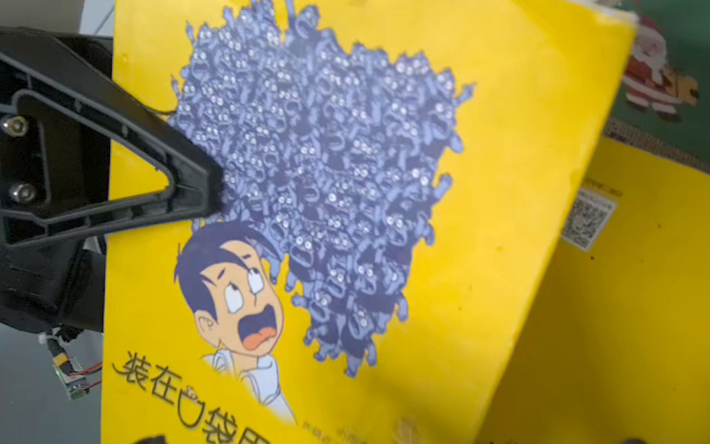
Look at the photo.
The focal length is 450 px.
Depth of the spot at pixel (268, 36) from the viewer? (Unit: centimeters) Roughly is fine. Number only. 12
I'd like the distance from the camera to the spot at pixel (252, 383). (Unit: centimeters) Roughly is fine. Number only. 15
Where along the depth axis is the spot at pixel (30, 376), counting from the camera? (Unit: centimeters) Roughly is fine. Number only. 54
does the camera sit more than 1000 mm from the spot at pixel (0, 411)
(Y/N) N
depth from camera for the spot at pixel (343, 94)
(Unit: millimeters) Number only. 112
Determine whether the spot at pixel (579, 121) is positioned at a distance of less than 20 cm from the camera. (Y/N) Y
